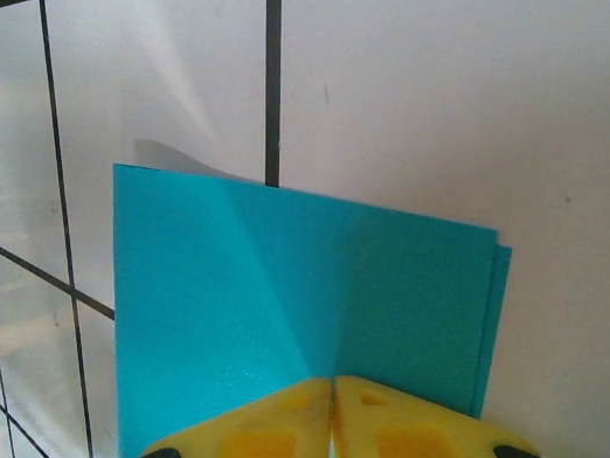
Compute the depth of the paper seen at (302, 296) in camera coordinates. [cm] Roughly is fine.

9 centimetres.

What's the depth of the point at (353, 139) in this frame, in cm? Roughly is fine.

8 centimetres.

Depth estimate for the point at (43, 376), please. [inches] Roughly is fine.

8 inches.

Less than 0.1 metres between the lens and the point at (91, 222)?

No.

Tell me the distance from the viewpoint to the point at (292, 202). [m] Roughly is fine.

0.09 metres.

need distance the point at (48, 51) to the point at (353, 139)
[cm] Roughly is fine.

12 centimetres.

